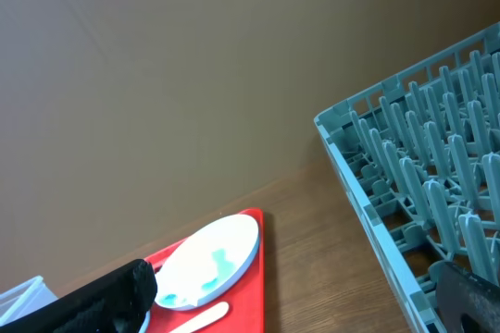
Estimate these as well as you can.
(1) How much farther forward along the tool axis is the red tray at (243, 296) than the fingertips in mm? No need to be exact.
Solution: about 204 mm
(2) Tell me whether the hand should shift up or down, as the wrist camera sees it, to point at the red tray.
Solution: down
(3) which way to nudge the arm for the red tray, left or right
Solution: left
